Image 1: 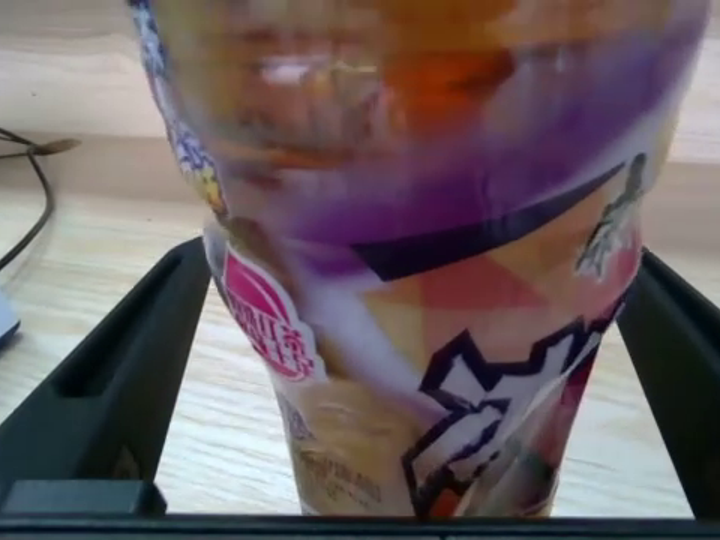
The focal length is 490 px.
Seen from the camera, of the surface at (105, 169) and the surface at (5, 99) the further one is the surface at (5, 99).
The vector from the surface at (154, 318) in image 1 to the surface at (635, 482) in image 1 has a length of 172 mm.
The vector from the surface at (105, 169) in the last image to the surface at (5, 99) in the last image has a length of 229 mm.
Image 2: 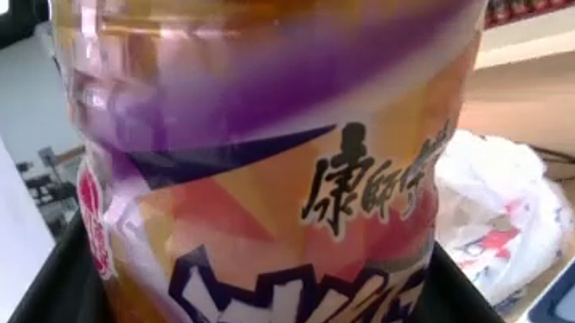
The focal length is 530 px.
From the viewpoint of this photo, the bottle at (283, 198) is 66 mm away.
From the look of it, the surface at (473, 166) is 628 mm from the camera.
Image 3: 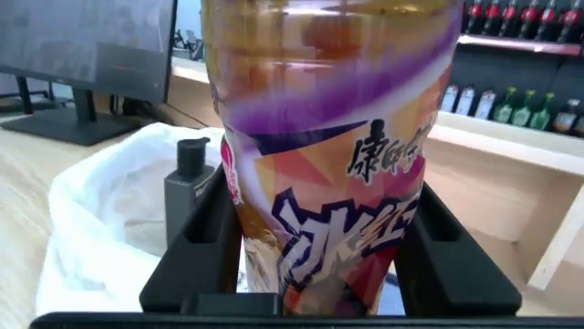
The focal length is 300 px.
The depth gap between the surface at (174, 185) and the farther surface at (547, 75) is 1235 mm.
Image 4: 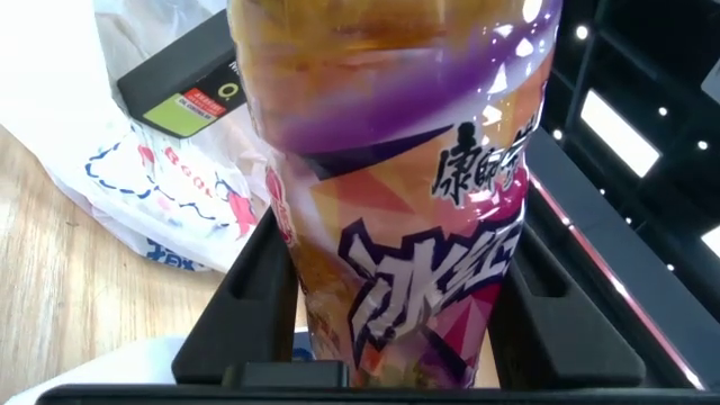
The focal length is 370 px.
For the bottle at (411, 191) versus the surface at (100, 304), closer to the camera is the bottle at (411, 191).
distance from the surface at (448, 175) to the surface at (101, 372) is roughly 120 mm
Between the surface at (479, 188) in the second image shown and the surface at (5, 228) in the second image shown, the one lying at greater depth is the surface at (5, 228) in the second image shown.
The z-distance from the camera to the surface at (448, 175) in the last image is 63 mm.
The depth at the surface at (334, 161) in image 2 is 66 mm.
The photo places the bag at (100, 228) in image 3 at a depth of 306 mm.
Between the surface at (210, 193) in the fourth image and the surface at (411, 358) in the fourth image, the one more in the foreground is the surface at (411, 358) in the fourth image.
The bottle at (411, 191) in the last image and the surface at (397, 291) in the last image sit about 22 mm from each other.
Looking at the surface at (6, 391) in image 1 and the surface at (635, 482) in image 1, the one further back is the surface at (6, 391) in image 1.
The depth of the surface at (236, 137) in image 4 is 405 mm.
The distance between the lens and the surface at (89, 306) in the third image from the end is 82 mm.
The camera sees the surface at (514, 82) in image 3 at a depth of 1640 mm.
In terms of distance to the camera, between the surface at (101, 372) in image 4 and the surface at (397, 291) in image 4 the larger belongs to the surface at (101, 372) in image 4.
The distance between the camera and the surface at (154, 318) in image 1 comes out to 94 mm.
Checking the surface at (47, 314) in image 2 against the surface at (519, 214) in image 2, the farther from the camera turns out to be the surface at (519, 214) in image 2.
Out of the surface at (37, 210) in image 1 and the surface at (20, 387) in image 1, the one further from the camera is the surface at (37, 210) in image 1.
